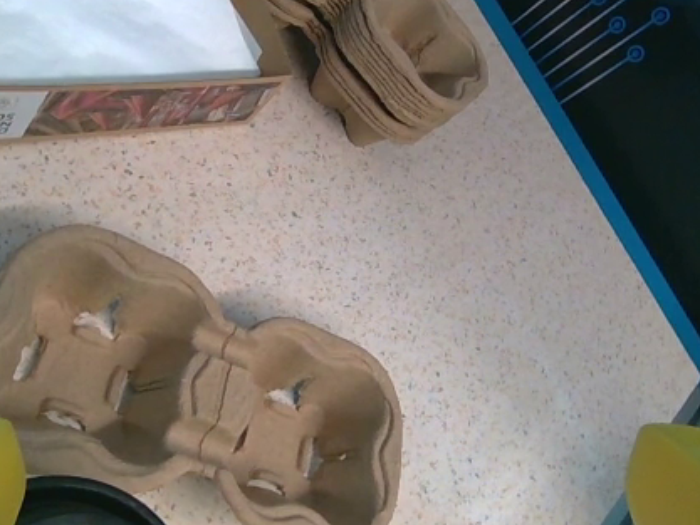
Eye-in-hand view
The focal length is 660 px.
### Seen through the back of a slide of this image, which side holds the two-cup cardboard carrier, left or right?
Right

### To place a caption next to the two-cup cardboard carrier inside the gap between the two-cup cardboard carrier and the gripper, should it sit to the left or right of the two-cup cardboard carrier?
Right

